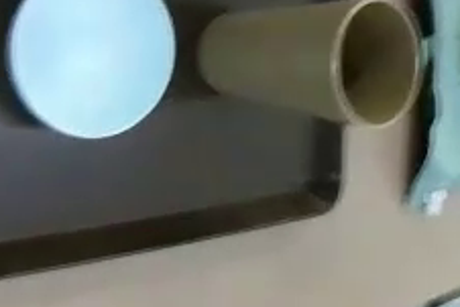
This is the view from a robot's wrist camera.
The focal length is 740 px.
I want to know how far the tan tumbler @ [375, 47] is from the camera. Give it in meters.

Roughly 0.521 m.

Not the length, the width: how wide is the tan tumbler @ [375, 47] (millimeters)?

roughly 71 mm

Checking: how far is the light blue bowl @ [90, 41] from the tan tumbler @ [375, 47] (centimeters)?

Looks like 20.2 cm.

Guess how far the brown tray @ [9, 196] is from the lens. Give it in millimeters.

I'd estimate 504 mm.

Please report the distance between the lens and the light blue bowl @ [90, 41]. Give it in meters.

0.495 m.

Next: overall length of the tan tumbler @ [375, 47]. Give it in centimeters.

About 16.8 cm.

